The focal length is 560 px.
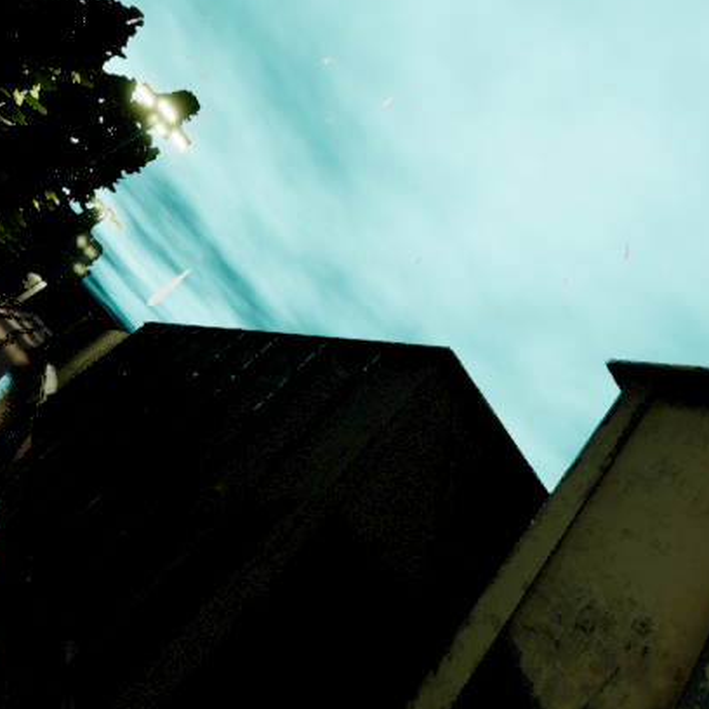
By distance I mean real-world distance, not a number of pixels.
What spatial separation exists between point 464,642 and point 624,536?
61 cm

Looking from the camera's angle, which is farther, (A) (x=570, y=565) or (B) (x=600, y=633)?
(A) (x=570, y=565)

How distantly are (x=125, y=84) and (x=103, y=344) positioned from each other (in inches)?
592

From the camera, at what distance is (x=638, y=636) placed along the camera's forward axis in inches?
63.4

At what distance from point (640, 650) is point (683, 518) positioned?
0.42m

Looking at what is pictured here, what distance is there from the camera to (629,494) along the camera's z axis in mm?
1950

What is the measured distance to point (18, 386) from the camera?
24965 millimetres

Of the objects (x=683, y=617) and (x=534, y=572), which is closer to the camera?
(x=683, y=617)

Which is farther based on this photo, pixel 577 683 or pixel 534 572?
pixel 534 572

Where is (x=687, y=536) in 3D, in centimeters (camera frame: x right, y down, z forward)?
(99, 52, 173)

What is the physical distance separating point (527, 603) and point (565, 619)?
139 mm

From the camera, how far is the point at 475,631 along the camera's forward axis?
6.28 ft

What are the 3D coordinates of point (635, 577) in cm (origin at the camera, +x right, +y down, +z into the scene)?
(83, 64, 173)

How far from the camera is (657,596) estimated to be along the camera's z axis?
1.65 metres

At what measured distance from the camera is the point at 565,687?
1637 mm

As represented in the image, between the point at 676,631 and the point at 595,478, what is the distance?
22.8 inches

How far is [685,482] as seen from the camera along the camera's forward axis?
6.09ft

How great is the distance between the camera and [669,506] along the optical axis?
183 centimetres

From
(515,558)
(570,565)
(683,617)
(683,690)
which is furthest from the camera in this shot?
(515,558)

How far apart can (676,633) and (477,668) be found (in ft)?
1.91

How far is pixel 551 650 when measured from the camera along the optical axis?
173 cm

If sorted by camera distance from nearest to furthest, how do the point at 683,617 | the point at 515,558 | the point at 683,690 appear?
the point at 683,690 < the point at 683,617 < the point at 515,558

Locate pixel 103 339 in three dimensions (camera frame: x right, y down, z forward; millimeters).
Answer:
(-9100, -736, 20564)
